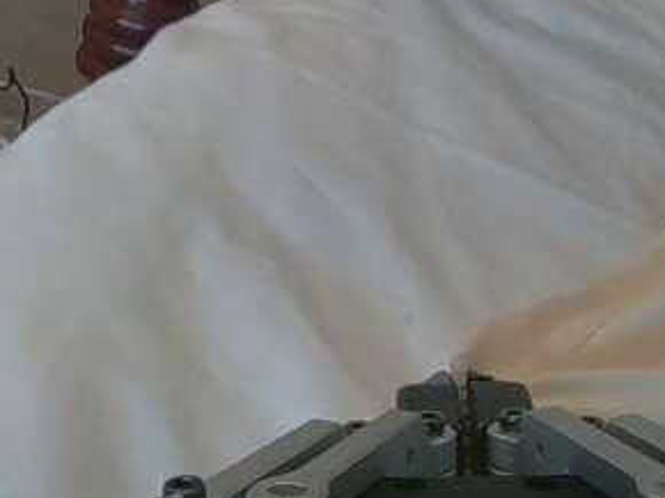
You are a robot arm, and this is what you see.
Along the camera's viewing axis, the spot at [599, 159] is 40.1 cm out.
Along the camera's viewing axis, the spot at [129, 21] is 72.3 cm out.
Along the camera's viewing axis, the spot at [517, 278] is 31.3 cm out.
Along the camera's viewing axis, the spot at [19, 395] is 21.8 cm out.
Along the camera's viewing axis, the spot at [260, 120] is 34.3 cm out.
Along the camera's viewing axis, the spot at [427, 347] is 27.6 cm out.
